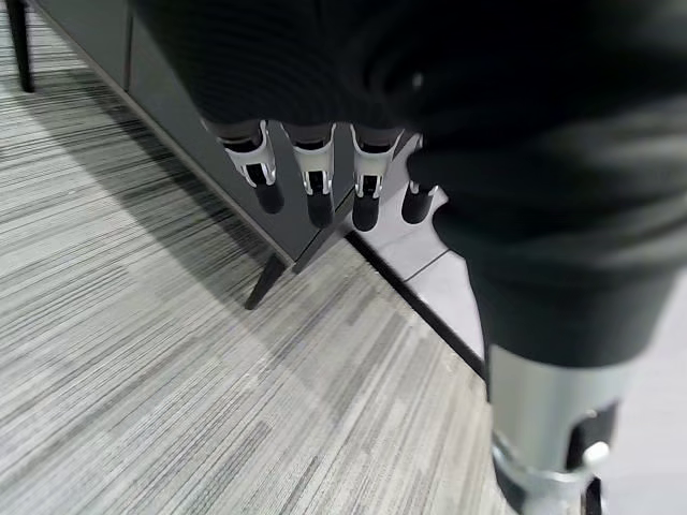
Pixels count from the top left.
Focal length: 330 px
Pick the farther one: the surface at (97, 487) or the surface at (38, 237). the surface at (38, 237)
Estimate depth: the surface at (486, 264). 0.064 meters
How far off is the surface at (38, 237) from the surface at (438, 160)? 0.766 meters
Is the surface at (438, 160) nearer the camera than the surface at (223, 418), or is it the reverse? the surface at (438, 160)
